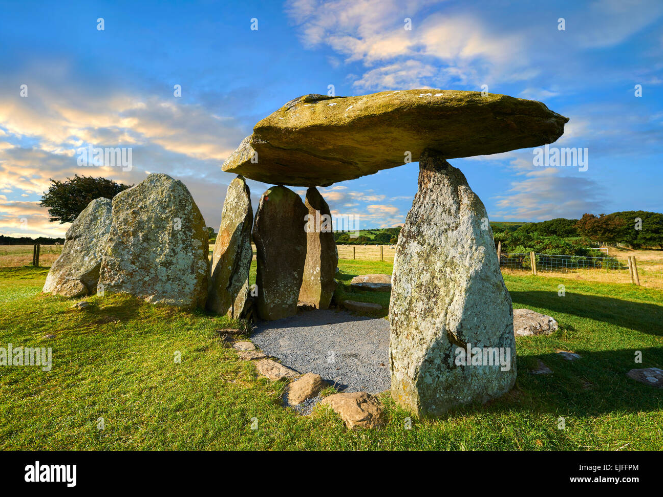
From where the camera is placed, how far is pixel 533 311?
27.6 feet

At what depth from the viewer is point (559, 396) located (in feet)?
14.9

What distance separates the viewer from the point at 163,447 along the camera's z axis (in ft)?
11.9

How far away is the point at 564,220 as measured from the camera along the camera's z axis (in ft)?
127

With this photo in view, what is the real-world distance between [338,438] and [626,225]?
139 feet

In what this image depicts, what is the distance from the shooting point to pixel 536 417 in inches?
157

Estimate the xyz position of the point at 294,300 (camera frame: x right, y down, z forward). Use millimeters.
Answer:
(-1003, 1389, 8846)

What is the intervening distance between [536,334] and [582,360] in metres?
1.46

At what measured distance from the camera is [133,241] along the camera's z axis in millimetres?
7615

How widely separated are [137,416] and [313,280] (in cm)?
610

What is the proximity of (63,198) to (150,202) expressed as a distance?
28.0 meters

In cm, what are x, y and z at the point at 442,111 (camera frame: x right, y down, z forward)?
(137, -168, 403)

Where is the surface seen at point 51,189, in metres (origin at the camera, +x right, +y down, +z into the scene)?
(-24.06, -5.07, 28.26)

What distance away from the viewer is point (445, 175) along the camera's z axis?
477cm

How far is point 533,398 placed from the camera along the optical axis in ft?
14.5

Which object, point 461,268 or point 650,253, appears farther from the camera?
point 650,253

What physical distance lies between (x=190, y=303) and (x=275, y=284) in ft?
6.83

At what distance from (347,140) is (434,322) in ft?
10.2

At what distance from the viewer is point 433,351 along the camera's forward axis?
4.07 metres
